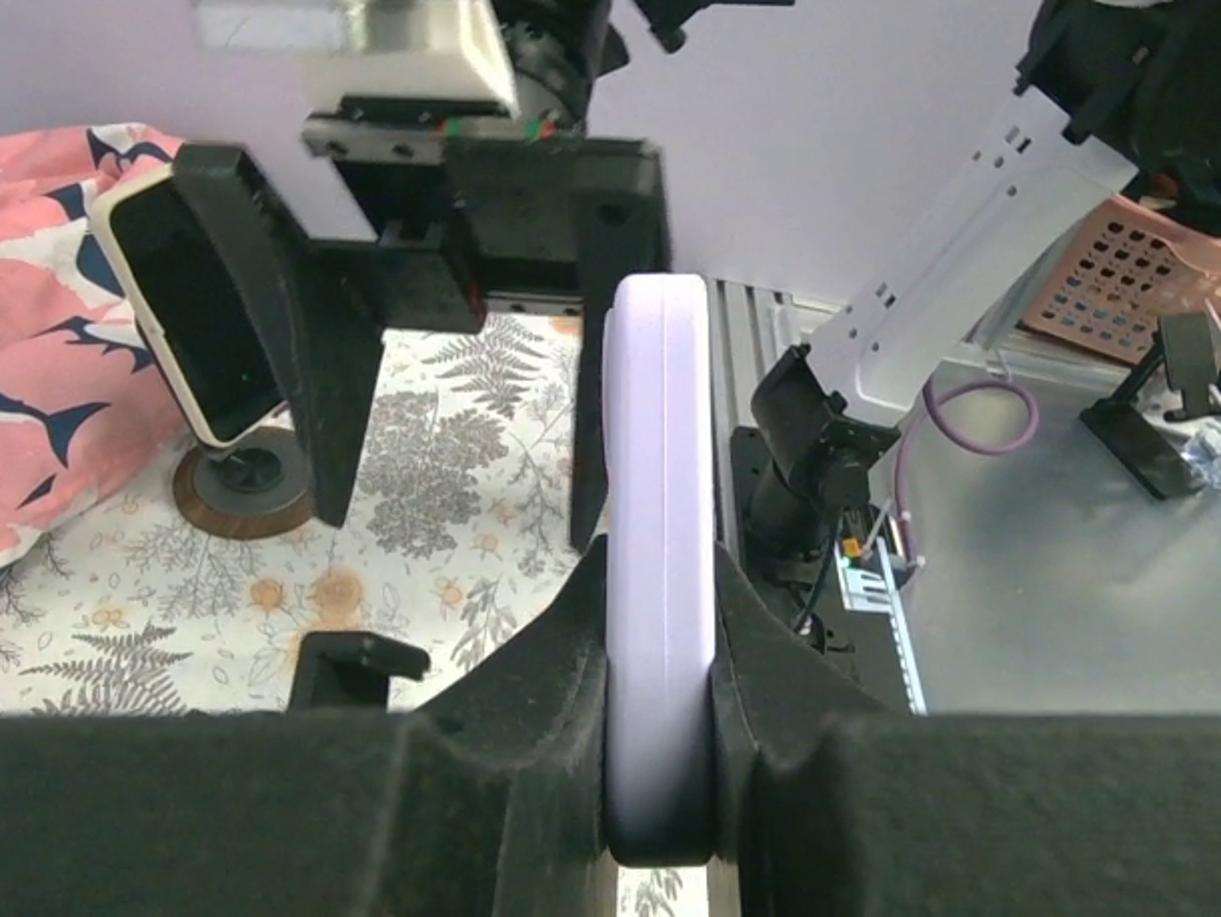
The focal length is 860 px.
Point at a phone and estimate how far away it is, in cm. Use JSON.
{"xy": [165, 261], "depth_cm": 43.2}
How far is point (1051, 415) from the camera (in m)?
0.837
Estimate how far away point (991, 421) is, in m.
0.805
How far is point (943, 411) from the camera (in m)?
0.801
